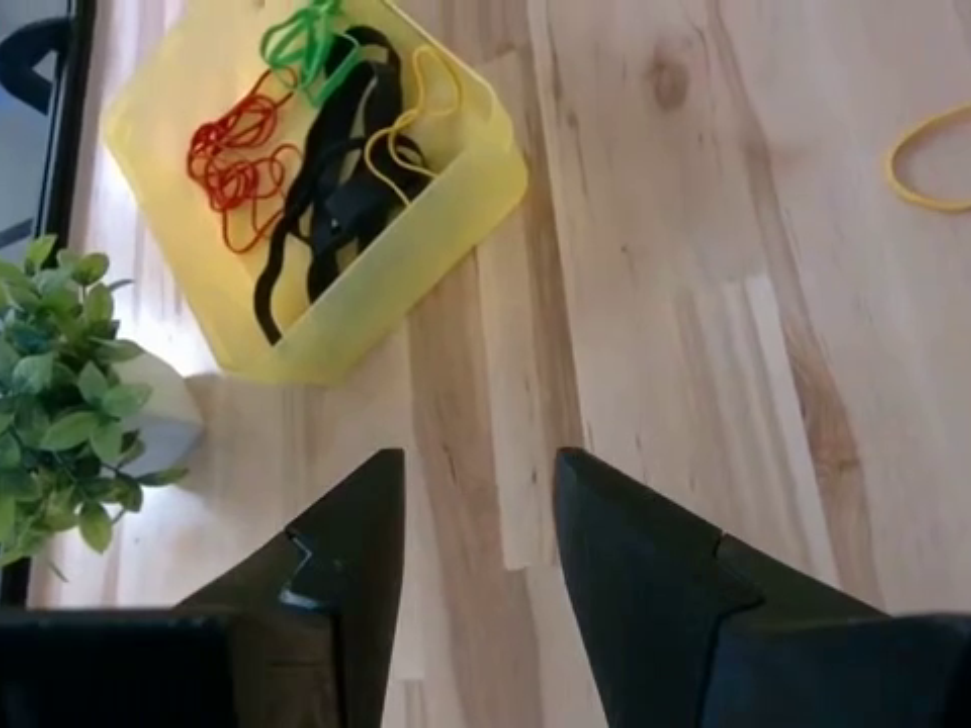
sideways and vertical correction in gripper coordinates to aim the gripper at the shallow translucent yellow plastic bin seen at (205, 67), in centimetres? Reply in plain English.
To line the gripper up with the shallow translucent yellow plastic bin seen at (205, 67) in its own frame, it should move 16.7 cm left and 9.8 cm up.
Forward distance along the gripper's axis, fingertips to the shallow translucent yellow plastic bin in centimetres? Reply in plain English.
Only counting the approach direction, the shallow translucent yellow plastic bin is forward of the fingertip plane by 39.4 cm.
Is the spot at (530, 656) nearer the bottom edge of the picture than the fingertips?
Yes.
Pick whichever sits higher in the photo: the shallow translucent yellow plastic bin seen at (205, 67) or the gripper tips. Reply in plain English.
In the photo, the shallow translucent yellow plastic bin seen at (205, 67) appears higher than the gripper tips.
